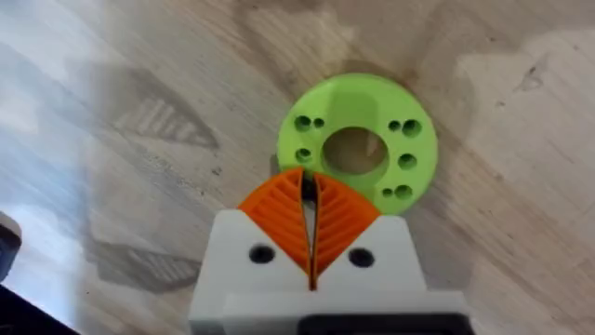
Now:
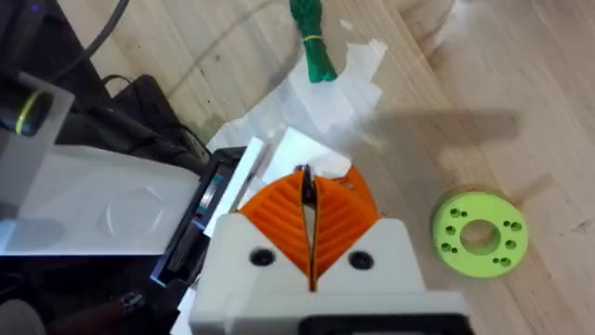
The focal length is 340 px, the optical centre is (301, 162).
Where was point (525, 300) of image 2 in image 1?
[473, 225]
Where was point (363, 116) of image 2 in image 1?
[102, 21]
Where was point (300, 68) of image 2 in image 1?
out of view
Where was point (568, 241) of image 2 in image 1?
[514, 110]
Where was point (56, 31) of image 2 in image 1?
out of view
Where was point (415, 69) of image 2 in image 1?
out of view
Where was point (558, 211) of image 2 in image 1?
[482, 64]
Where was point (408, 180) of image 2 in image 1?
[224, 105]
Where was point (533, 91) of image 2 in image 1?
out of view
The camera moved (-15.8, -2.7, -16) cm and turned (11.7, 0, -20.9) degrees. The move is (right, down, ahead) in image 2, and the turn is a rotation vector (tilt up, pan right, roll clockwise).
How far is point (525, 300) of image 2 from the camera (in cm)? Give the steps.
Match in image 1: (473, 225)
Lens distortion: small
With the camera's turn undone = (473, 225) rotated by (-11.7, 0, 20.9) degrees = (437, 363)
Disparity in x = 437 - 525 = -88 px
Pixels from centre = 437 - 301 = 136 px
Depth = (focal length * move right - pixels from centre * move ahead) / disparity = (340 * (-15.8) - 136 * (-16)) / (-88) = (-5372 - (-2176)) / (-88) = -3196 / (-88) = 36.3 cm
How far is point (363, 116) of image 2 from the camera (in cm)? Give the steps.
Match in image 1: (102, 21)
Lens distortion: small
With the camera's turn undone = (102, 21) rotated by (-11.7, 0, 20.9) degrees = (164, 40)
Disparity in x = 164 - 363 = -199 px
Pixels from centre = 164 - 301 = -137 px
Depth = (focal length * move right - pixels from centre * move ahead) / disparity = (340 * (-15.8) - (-137) * (-16)) / (-199) = (-5372 - 2192) / (-199) = -7564 / (-199) = 38.0 cm
